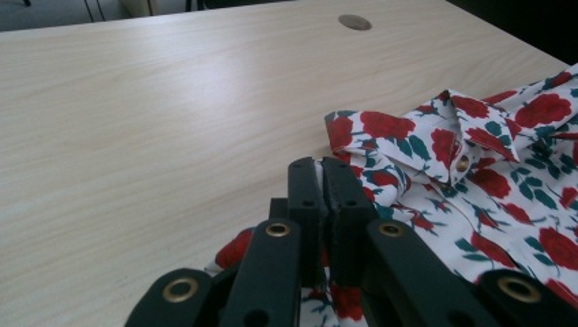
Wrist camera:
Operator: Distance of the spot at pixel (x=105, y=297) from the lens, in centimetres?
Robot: Approximately 16 cm.
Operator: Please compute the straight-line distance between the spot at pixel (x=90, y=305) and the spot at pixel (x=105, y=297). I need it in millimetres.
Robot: 7 mm or so.
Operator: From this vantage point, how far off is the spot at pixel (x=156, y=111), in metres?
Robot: Its depth is about 0.25 m.
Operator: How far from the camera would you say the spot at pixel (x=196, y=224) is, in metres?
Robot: I'd estimate 0.19 m.
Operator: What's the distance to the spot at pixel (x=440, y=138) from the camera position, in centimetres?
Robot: Somewhere near 21 cm.
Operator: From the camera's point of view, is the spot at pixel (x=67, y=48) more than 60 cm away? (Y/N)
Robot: N
